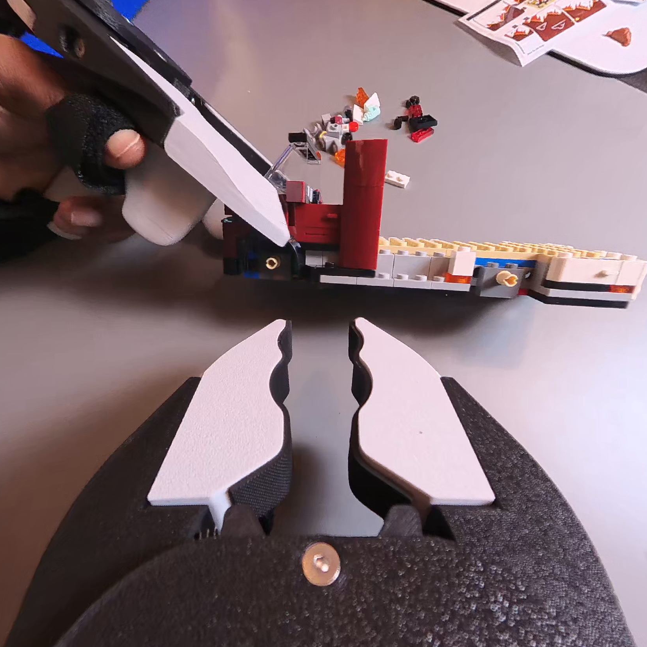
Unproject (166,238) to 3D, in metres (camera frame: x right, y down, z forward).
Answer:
(-0.069, -0.037, 0.141)

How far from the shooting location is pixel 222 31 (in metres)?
0.33

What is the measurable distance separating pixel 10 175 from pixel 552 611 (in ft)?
0.82

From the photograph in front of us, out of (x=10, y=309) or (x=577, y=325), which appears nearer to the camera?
(x=577, y=325)

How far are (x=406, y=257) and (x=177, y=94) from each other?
117 millimetres

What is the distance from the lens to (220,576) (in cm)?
4.6

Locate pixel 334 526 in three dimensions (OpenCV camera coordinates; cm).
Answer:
(0.5, 9.7, 14.4)

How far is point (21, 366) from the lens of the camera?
7.46 inches

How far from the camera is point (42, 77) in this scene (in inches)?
5.12

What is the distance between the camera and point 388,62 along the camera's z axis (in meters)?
0.29

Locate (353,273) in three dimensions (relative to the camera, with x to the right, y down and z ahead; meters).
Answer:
(0.013, -0.021, 0.141)

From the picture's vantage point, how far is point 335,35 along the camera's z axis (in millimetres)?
316

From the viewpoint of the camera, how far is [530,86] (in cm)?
26.9

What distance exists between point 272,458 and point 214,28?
16.97 inches

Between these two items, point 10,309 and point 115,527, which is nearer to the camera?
point 115,527

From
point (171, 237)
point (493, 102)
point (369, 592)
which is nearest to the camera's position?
point (369, 592)

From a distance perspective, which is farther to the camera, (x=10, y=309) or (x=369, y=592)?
(x=10, y=309)

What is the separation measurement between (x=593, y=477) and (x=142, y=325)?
0.26 m

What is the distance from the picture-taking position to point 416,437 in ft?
0.24

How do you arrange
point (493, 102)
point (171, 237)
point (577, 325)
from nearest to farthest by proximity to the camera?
1. point (171, 237)
2. point (577, 325)
3. point (493, 102)

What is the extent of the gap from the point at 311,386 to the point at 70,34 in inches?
6.53

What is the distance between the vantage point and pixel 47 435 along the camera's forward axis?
0.560ft
